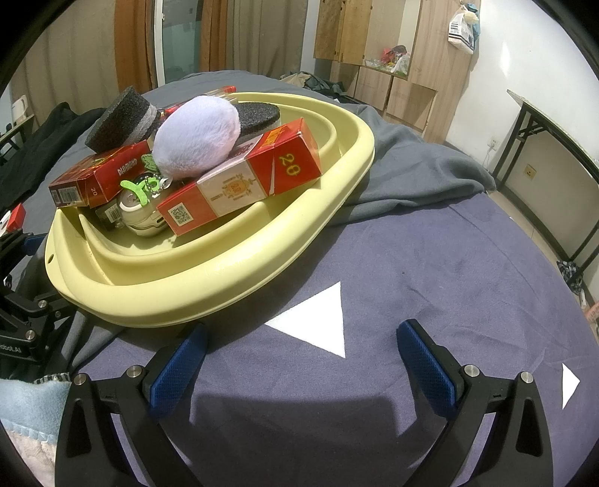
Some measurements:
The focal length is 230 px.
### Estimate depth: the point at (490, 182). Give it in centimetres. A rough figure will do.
Around 19 cm.

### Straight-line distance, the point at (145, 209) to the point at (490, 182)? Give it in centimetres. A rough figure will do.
Around 32 cm.

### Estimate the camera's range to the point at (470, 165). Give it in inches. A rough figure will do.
Around 7 in.

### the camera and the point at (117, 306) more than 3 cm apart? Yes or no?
Yes.

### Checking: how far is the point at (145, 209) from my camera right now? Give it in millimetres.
Around 111 mm.

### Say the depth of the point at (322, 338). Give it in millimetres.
Around 116 mm.

